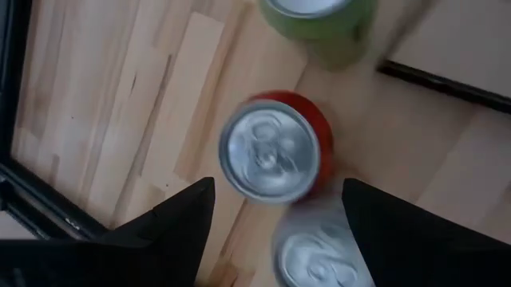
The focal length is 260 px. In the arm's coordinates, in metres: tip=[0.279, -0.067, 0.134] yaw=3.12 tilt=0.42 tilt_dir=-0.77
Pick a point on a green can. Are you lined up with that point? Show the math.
Green can: pixel (319, 20)
Going straight down, the gripper lands at: (294, 177)
Offset right in the image: about 0.013 m
Offset up in the image: about 0.079 m
Image right, in the arm's axes = (cos(yaw), sin(yaw)) = (cos(3.12), sin(3.12)) = (-1.000, 0.022)
Image up, in the arm's axes = (-sin(yaw), cos(yaw)) = (-0.022, -1.000)
Move = offset right * image right + offset up * image up = 0.013 * (-1.000, 0.022) + 0.079 * (-0.022, -1.000) = (-0.015, -0.079) m
New position = tip + move = (0.279, -0.067) + (-0.015, -0.079) = (0.264, -0.146) m
Length of the move = sqrt((-0.015)^2 + (-0.079)^2) = 0.080 m
Lined up (within 0.02 m)? 0.080 >= 0.02, so no
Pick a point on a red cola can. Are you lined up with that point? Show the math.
Red cola can: pixel (275, 147)
Going straight down, the gripper lands at: (294, 177)
Offset right in the image: about -0.009 m
Offset up in the image: about 0.016 m
Image right, in the arm's axes = (cos(yaw), sin(yaw)) = (cos(3.12), sin(3.12)) = (-1.000, 0.022)
Image up, in the arm's axes = (-sin(yaw), cos(yaw)) = (-0.022, -1.000)
Move = offset right * image right + offset up * image up = -0.009 * (-1.000, 0.022) + 0.016 * (-0.022, -1.000) = (0.009, -0.016) m
New position = tip + move = (0.279, -0.067) + (0.009, -0.016) = (0.288, -0.083) m
Length of the move = sqrt(0.009^2 + (-0.016)^2) = 0.018 m
Lined up (within 0.02 m)? 0.018 < 0.02, so yes
